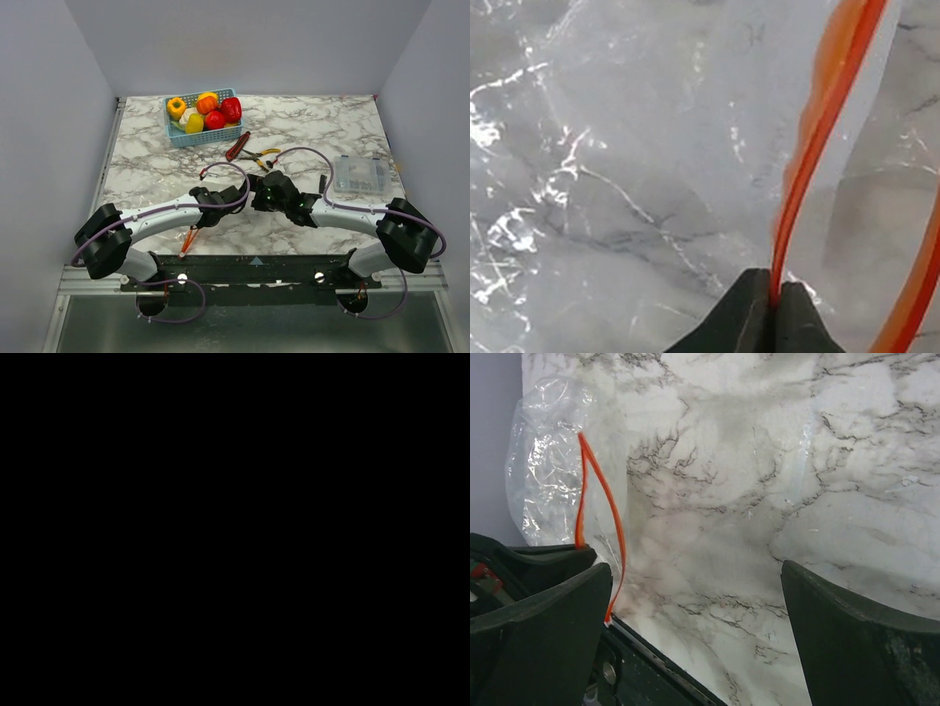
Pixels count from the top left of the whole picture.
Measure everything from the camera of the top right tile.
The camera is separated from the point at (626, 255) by 23.9 cm.
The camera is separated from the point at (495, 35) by 24.2 cm.
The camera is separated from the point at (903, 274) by 19.1 cm.
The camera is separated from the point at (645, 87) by 21.8 cm.
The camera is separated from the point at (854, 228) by 19.5 cm.
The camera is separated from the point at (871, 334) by 20.1 cm.
